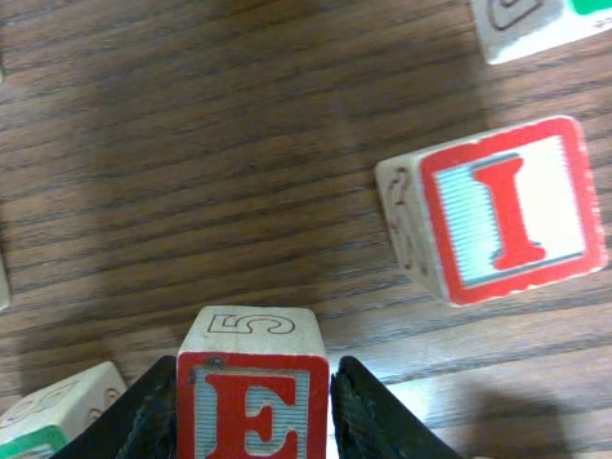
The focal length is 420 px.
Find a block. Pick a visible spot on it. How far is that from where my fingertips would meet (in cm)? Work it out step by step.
Where the fingertips would meet: pixel (249, 380), depth ≈ 9.5 cm
Block: pixel (488, 197), depth ≈ 7.5 cm
Ahead = object depth - fingertip depth = 7.5 - 9.5 = -2.0 cm
Right of the fingertips ≈ 4.4 cm
Down from the fingertips ≈ -4.0 cm
Total distance = sqrt(ahead^2 + right^2 + down^2) = sqrt((-2.0)^2 + 4.4^2 + (-4.0)^2) = 6.3 cm
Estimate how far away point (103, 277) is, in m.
0.112
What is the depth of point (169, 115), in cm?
10.6
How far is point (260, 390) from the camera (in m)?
0.081
